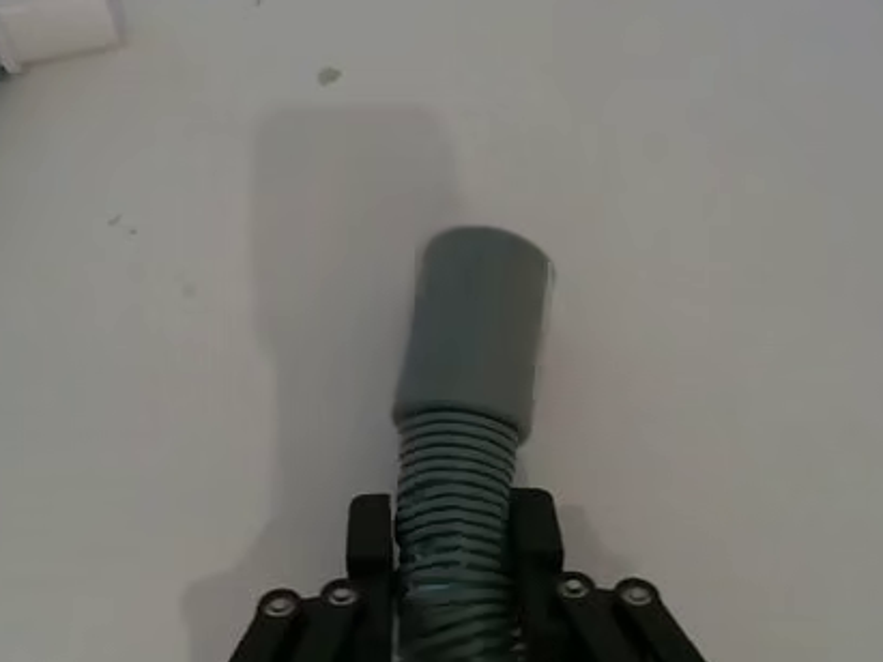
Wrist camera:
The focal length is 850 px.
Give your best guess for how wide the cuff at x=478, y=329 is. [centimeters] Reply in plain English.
The width across the cuff at x=478, y=329 works out to 2.6 cm.
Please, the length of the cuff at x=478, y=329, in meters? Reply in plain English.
The object referred to as the cuff at x=478, y=329 is roughly 0.037 m long.
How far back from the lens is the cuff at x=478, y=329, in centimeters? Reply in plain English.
The cuff at x=478, y=329 lies at roughly 16.3 cm from the camera.
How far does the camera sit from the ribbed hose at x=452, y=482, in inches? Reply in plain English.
Along the camera's viewing axis, the ribbed hose at x=452, y=482 is 6.2 in out.
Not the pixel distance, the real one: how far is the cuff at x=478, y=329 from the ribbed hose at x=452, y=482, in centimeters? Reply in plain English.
Straight-line distance, the cuff at x=478, y=329 to the ribbed hose at x=452, y=482: 3.0 cm.
